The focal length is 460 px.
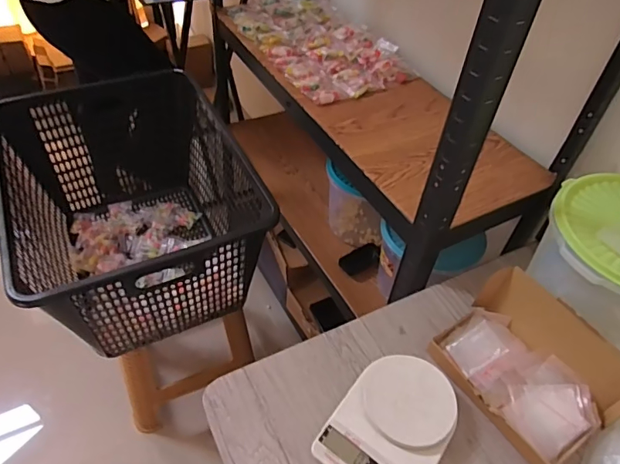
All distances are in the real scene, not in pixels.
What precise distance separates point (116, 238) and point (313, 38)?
2.221 ft

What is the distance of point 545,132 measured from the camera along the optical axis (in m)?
0.84

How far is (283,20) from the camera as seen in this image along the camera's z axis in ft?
3.93

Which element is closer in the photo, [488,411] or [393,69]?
[488,411]

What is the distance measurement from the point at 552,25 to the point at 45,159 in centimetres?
110.8

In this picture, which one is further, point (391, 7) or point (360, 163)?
point (391, 7)

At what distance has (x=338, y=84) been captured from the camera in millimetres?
987

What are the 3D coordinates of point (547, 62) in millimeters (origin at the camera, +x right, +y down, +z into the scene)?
(425, -304, 823)

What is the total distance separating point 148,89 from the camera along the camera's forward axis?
1479 millimetres

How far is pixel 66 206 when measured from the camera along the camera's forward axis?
115.9cm

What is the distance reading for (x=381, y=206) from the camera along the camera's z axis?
786mm

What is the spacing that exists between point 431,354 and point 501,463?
0.15 m

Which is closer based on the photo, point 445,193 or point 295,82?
point 445,193

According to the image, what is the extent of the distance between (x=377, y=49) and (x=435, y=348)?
28.19 inches

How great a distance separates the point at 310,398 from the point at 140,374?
0.78 meters

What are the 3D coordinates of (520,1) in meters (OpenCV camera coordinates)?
(0.205, -0.225, 0.451)

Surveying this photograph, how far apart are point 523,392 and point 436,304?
6.66 inches

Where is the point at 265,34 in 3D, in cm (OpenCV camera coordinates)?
(-10.8, -47.8, 111.3)

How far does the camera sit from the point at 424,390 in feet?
1.90

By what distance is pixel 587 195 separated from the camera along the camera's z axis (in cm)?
62.4

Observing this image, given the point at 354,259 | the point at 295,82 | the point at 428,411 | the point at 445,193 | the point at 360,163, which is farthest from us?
the point at 354,259

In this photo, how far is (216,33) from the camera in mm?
1269

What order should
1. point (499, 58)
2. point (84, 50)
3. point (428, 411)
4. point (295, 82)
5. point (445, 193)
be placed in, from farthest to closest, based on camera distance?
point (84, 50)
point (295, 82)
point (445, 193)
point (428, 411)
point (499, 58)
